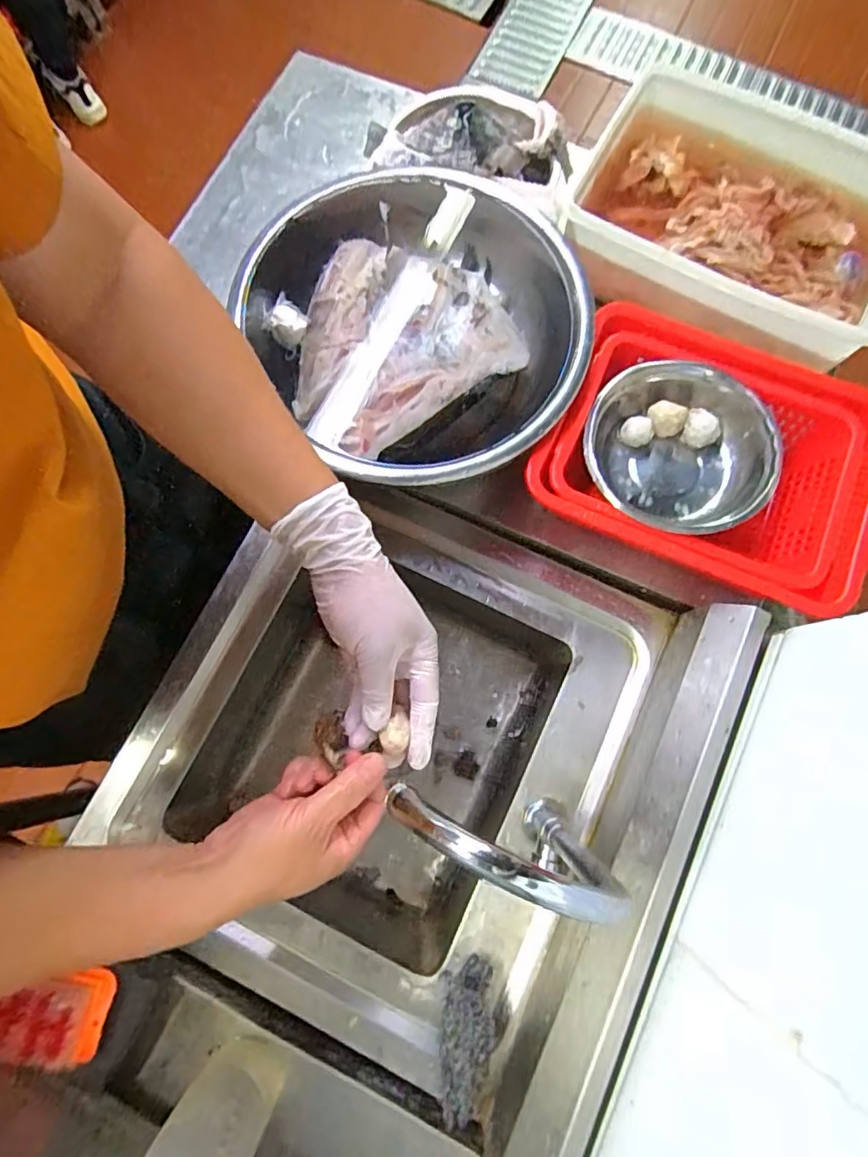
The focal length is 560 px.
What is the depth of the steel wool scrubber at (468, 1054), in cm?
49.1
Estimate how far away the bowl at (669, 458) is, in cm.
55.7
